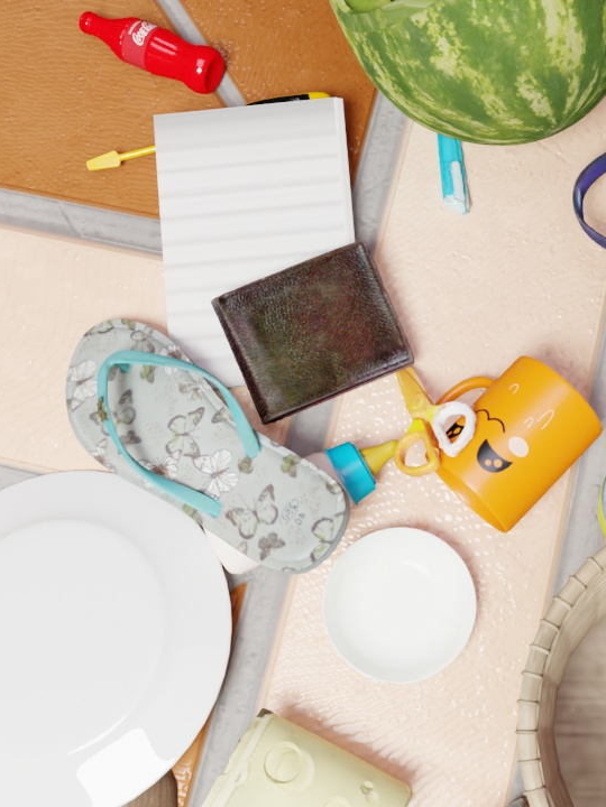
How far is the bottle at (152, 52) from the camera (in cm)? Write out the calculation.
Opposite edges: (80, 17), (223, 78)
Real size ≈ 12.2 cm
Size in the image = √((223 - 80)² + (78 - 17)²) = 155 px
Focal length ≈ 1030 px
Distance from the camera = focal length · real size / size in the image = 1030 · 12.2 / 155 = 81.1 cm
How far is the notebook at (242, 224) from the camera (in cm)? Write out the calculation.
Opposite edges: (242, 106), (242, 385)
Real size ≈ 20.7 cm
Size in the image = 385 - 106 = 279 px
Distance from the camera = focal length · real size / size in the image = 1030 · 20.7 / 279 = 76.4 cm
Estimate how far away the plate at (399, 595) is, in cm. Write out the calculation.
Opposite edges: (399, 526), (399, 684)
Real size ≈ 10.8 cm
Size in the image = 684 - 526 = 158 px
Distance from the camera = focal length · real size / size in the image = 1030 · 10.8 / 158 = 70.4 cm
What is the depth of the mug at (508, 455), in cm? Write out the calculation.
Opposite edges: (560, 375), (450, 489)
Real size ≈ 11.0 cm
Size in the image = √((560 - 450)² + (489 - 375)²) = 158 px
Distance from the camera = focal length · real size / size in the image = 1030 · 11.0 / 158 = 71.7 cm
